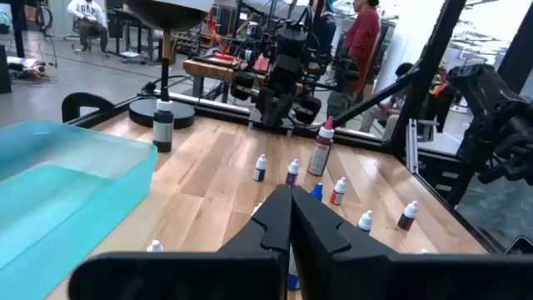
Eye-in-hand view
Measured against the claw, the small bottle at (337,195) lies right.
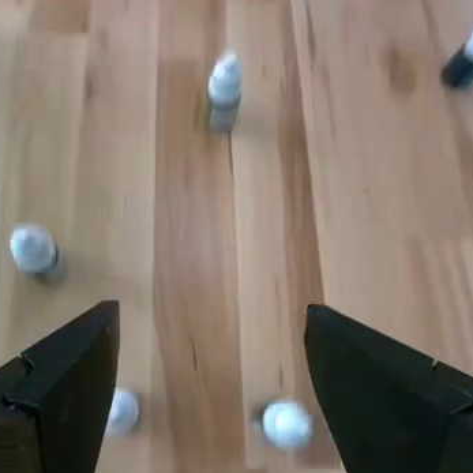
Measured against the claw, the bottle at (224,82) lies right.
